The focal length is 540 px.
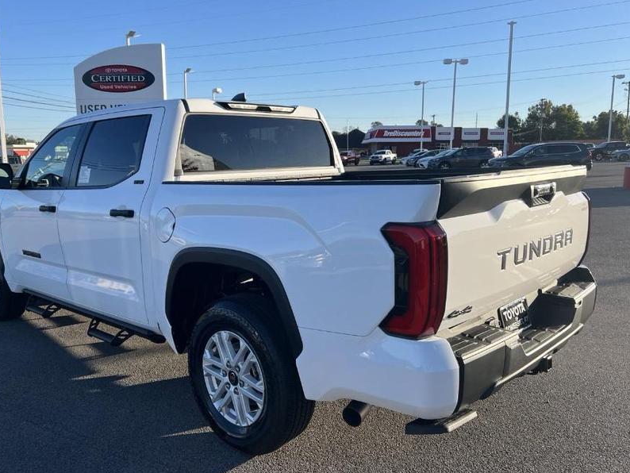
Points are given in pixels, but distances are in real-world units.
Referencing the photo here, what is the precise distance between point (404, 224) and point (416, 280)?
235mm

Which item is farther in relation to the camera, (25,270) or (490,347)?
(25,270)

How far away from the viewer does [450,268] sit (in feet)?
7.56

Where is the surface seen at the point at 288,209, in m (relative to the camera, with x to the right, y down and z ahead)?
(-0.13, -0.13, 2.61)

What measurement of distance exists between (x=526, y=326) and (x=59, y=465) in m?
2.70

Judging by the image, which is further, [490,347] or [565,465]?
[565,465]

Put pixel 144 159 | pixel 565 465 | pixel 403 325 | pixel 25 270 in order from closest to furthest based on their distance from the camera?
pixel 403 325 < pixel 565 465 < pixel 144 159 < pixel 25 270

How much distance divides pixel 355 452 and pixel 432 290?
1.34 metres

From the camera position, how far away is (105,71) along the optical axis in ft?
55.5

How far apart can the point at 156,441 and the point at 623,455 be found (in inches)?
104

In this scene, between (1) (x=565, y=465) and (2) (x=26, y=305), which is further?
(2) (x=26, y=305)

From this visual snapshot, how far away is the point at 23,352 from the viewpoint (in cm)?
468

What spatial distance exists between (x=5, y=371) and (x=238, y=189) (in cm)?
282

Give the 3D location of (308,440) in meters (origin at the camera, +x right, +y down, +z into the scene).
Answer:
(-0.04, 1.21, 3.23)

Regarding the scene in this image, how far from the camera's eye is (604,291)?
6378mm

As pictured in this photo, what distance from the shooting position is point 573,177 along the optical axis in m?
3.36

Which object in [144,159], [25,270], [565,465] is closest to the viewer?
[565,465]

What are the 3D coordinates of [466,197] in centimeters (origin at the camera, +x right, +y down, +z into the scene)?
(66, -17, 237)

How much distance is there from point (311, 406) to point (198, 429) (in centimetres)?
93

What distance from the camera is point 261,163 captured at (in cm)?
430

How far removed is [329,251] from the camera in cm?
245

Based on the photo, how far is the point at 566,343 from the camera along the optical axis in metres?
3.25

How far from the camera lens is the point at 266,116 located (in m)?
4.34
